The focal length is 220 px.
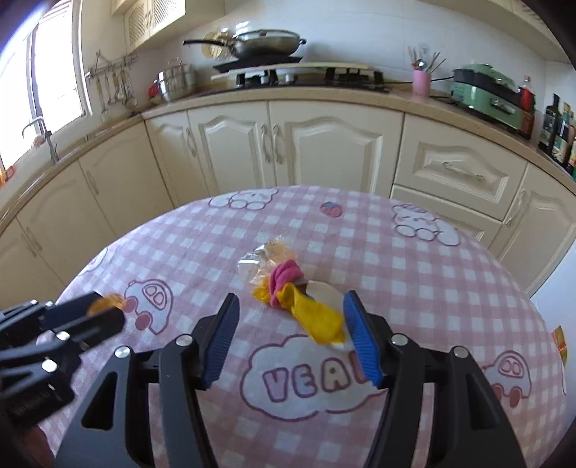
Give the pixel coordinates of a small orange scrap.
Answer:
(559, 341)

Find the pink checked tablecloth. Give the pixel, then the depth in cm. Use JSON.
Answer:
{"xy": [432, 288], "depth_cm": 14.6}

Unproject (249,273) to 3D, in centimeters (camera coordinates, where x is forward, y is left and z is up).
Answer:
(15.5, 2.9, -2.3)

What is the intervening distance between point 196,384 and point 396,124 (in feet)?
2.044

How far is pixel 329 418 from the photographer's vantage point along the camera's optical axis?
3.66 inches

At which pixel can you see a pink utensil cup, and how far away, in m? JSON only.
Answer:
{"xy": [421, 81], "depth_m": 0.598}

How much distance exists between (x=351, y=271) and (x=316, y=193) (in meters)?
0.111

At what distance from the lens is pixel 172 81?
966mm

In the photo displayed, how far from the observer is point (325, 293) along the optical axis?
132 mm

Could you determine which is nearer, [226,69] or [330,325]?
[330,325]

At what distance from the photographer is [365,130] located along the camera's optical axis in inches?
20.68

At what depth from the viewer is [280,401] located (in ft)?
0.336

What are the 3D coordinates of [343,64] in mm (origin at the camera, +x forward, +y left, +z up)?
(515, -165, 549)

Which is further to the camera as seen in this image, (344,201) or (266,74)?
(266,74)

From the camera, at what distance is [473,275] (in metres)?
0.145

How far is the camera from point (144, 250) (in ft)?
0.651

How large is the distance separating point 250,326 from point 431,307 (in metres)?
0.131

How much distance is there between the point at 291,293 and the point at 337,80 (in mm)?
874

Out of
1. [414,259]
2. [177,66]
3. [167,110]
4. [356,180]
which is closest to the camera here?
[414,259]

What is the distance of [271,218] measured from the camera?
0.711 feet

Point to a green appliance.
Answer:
[489, 90]
